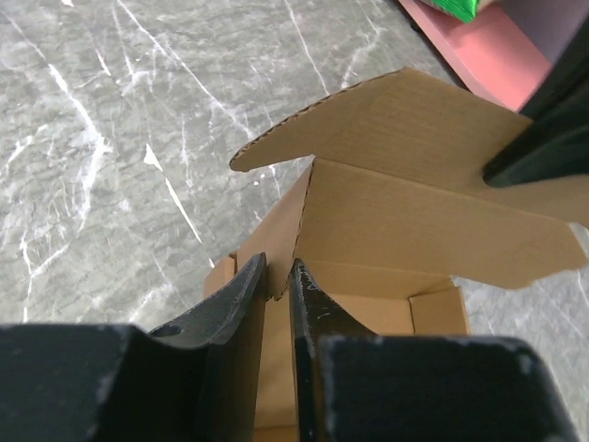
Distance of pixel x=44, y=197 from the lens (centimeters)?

26.6 cm.

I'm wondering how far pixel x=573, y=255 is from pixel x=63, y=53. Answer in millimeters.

430 mm.

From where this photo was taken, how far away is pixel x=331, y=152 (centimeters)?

12.3 cm.

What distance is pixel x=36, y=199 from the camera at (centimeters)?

26.4 cm.

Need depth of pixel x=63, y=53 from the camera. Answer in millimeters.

326 mm.

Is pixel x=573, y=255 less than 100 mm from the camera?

No.

